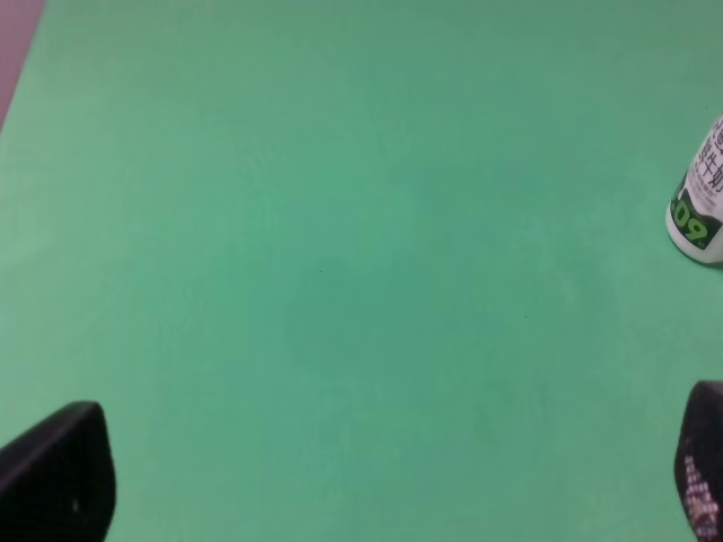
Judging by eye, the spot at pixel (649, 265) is 15.8 in from the camera.
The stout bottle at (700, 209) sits 14.7 in from the camera.
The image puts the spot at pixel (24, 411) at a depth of 14.3 in.
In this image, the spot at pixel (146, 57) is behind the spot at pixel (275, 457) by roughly 6.1 in.
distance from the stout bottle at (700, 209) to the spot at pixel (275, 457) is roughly 10.3 in
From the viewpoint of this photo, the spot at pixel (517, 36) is 20.0 in away.
